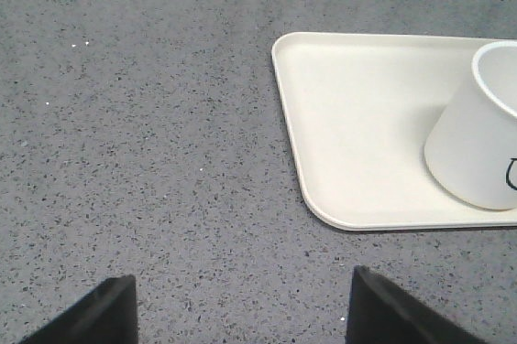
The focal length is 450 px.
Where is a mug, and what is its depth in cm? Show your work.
Pixel: (479, 146)
Edges: (480, 48), (480, 206)
Span in the image = 206 - 48 = 158 px
Physical span ≈ 11.2 cm
Depth = focal length * physical span / span in the image = 450 * 11.2 / 158 = 31.9 cm
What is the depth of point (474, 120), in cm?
30.0
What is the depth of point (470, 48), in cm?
46.0
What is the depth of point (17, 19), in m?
0.412
